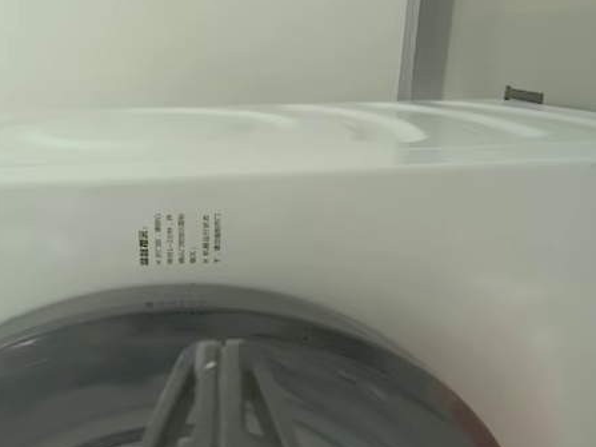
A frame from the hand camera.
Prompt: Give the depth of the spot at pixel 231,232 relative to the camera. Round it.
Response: 40cm

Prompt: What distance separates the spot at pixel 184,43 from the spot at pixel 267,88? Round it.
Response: 13cm

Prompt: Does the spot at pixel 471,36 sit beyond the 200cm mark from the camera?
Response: no

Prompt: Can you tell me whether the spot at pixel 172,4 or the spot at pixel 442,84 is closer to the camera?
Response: the spot at pixel 172,4

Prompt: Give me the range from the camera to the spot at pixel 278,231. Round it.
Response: 40cm

